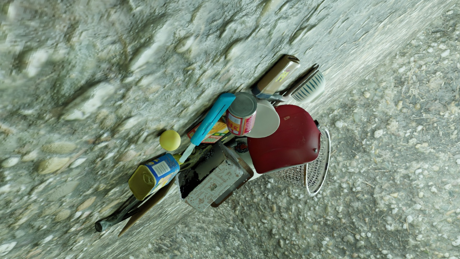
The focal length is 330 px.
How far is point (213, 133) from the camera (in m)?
0.79
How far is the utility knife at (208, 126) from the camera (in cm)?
70.5
